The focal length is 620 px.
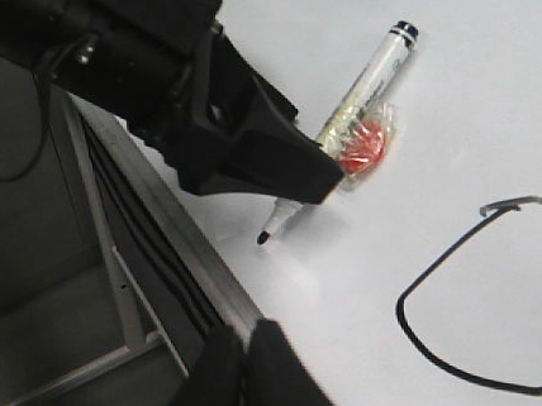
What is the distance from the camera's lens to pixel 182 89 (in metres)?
0.250

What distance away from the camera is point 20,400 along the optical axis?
1196mm

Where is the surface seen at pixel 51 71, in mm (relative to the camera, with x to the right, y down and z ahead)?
(-88, -53, 245)

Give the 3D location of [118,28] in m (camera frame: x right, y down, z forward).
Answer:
(-0.060, -0.069, 0.244)

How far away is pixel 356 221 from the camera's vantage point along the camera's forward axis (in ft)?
1.079

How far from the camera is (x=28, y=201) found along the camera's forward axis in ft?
3.802

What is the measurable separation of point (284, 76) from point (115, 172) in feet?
0.486

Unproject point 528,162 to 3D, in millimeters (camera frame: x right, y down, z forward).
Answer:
(119, -19, 292)

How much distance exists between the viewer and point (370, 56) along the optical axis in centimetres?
35.6

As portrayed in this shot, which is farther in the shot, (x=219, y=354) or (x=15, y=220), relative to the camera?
(x=15, y=220)

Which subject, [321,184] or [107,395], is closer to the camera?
[321,184]

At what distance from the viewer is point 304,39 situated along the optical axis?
38.5 cm

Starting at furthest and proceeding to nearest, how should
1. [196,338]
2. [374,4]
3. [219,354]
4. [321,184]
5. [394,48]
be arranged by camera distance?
1. [196,338]
2. [374,4]
3. [394,48]
4. [321,184]
5. [219,354]

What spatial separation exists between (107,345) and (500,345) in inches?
43.84

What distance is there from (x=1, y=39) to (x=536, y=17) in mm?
247

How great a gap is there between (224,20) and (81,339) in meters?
1.025

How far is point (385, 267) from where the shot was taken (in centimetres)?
31.3

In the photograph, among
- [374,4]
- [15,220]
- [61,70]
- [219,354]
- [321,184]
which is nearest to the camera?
[219,354]

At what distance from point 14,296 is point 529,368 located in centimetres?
125.0

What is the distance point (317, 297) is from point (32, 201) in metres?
0.965

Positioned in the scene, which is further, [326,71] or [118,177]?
[118,177]

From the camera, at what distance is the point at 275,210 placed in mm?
333

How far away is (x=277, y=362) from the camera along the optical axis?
3.78 inches
